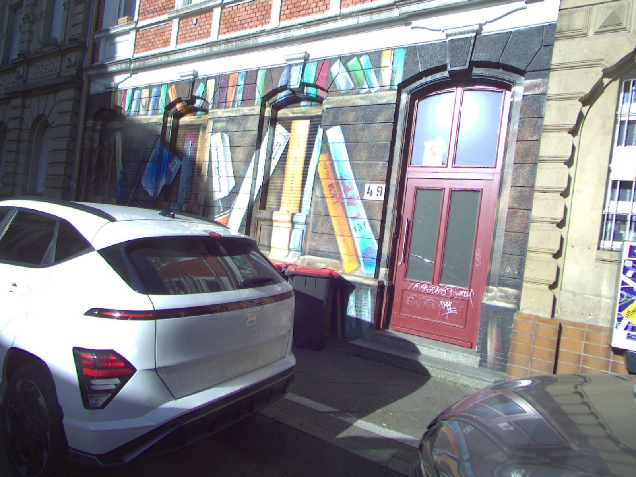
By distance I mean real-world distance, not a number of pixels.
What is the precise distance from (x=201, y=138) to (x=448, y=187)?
502 cm

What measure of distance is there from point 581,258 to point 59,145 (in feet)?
36.0

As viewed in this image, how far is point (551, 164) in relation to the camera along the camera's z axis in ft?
15.0

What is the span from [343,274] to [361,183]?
1.33 metres

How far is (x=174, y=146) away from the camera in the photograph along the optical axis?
830 centimetres

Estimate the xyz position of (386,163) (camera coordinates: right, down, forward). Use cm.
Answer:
(97, -103, 566)

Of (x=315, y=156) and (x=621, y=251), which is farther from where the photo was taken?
(x=315, y=156)

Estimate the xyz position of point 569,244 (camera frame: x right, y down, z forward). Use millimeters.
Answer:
(2855, 66, 4548)

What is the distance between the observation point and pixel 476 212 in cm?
533

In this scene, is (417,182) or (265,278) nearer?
(265,278)

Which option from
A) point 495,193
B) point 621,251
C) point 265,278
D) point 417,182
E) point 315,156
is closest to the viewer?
point 265,278

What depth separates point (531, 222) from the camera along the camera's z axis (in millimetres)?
4723

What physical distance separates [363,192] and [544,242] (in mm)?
2397

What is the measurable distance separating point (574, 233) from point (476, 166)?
1.44 m

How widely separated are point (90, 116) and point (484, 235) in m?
9.34

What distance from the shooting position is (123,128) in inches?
370

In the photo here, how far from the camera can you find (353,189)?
587cm

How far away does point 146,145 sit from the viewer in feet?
27.6

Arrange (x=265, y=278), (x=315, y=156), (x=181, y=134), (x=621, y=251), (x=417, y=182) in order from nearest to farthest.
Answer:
(x=265, y=278)
(x=621, y=251)
(x=417, y=182)
(x=315, y=156)
(x=181, y=134)

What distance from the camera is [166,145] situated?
8.24 meters

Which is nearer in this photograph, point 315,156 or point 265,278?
point 265,278

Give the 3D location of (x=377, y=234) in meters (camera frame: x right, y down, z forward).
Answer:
(0.85, -0.05, 5.63)

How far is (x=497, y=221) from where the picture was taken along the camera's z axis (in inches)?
197
